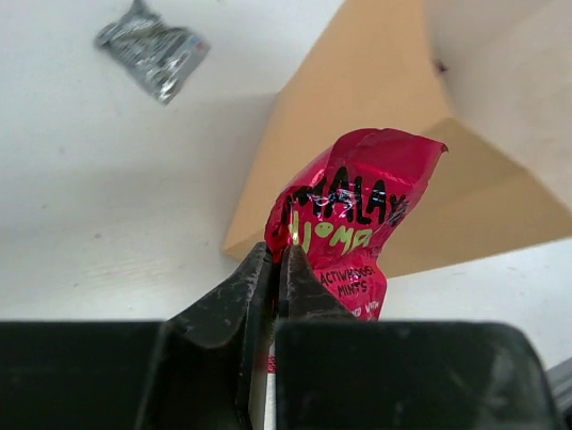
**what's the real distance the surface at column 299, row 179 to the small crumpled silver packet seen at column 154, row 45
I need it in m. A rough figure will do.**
0.34 m.

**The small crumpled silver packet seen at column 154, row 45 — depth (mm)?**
416 mm.

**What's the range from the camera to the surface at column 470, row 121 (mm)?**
356 mm.

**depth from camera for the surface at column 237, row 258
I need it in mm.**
408 mm.

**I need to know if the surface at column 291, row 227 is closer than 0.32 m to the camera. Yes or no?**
Yes.

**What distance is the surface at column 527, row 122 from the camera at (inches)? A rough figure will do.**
12 in.

